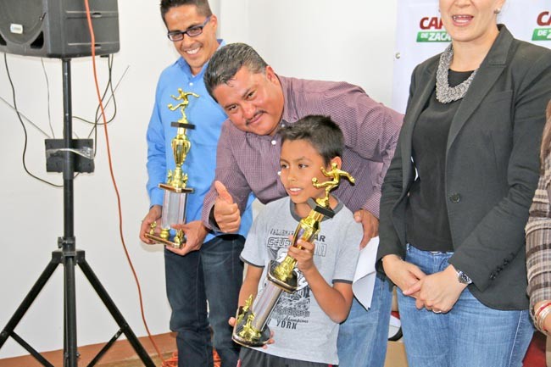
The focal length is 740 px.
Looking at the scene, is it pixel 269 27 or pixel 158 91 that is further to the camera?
pixel 269 27

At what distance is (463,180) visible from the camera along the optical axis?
4.99 ft

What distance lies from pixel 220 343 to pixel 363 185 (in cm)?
83

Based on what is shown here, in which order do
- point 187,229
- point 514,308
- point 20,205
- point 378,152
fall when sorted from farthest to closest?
point 20,205 > point 187,229 > point 378,152 > point 514,308

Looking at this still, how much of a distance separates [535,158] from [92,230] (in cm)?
253

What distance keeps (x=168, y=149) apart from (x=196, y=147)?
143 mm

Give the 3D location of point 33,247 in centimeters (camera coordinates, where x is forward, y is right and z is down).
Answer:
(344, -113, 30)

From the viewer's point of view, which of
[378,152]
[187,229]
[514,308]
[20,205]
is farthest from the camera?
[20,205]

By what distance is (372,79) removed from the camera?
9.16 feet

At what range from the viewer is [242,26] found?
374cm

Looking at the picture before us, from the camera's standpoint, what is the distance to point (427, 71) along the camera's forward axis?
5.64 feet

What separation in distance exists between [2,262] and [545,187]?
278 centimetres

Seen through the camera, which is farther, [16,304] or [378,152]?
[16,304]

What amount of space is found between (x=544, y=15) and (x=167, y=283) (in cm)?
154

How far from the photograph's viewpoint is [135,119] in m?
3.57

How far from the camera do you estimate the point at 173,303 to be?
2656 millimetres

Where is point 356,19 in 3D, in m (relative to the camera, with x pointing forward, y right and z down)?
(2.84, 0.31, -0.63)

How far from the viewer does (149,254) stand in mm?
3695

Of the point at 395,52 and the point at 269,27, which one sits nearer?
the point at 395,52

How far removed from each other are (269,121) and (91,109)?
5.60 feet

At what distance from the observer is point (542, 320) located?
3.90 feet

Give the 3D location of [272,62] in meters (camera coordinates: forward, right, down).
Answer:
(3.50, -0.01, -0.57)

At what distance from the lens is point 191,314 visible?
265cm
